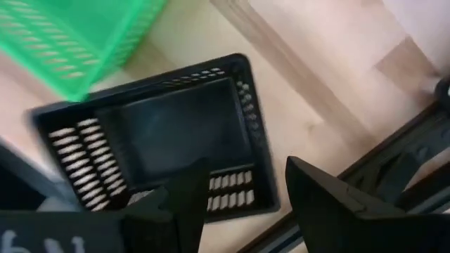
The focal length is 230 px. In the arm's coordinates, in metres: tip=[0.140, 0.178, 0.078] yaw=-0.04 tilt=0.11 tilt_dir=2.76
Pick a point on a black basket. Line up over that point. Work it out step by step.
Black basket: pixel (158, 140)
Where the gripper would land: (249, 106)
Error right in the picture ≈ -0.094 m
Error up in the picture ≈ -0.038 m
Picture right, in the arm's axes = (cos(yaw), sin(yaw)) = (cos(-0.04), sin(-0.04)) = (0.999, -0.040)
Picture up, in the arm's axes = (-sin(yaw), cos(yaw)) = (0.040, 0.999)
Move = error right × picture right + error up × picture up = -0.094 × (0.999, -0.040) + (-0.038) × (0.040, 0.999) = (-0.095, -0.034) m
Target = tip + move = (0.140, 0.178) + (-0.095, -0.034) = (0.045, 0.144) m
Length of the move = √((-0.095)² + (-0.034)²) = 0.101 m
Lined up to begin with (within 0.02 m)? 0.101 ≥ 0.02, so no
